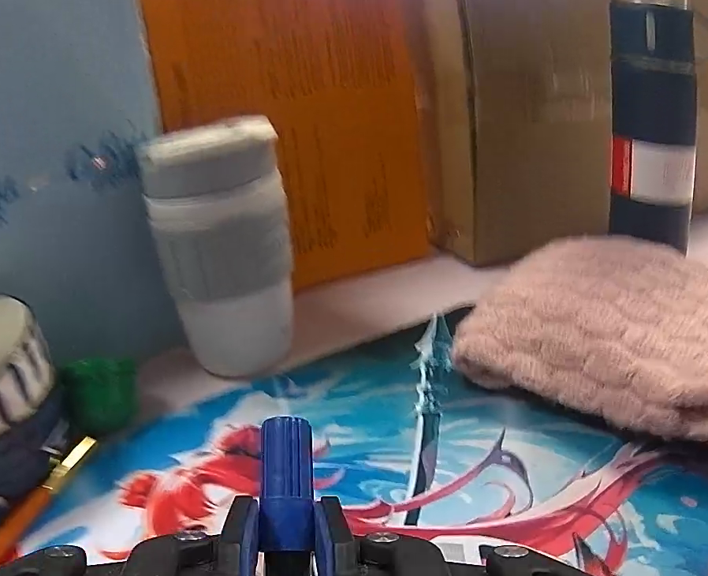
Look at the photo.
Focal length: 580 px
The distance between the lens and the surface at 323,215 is 0.457 m.
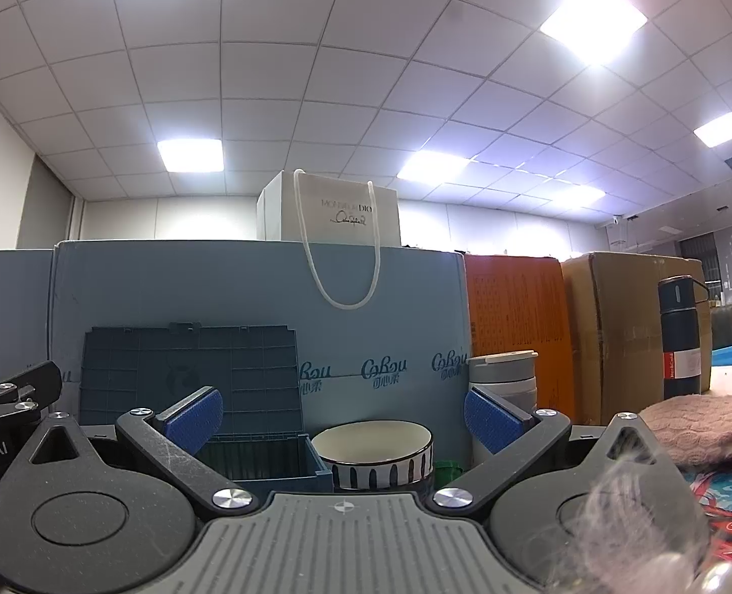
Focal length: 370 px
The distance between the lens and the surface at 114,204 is 3.532 m.
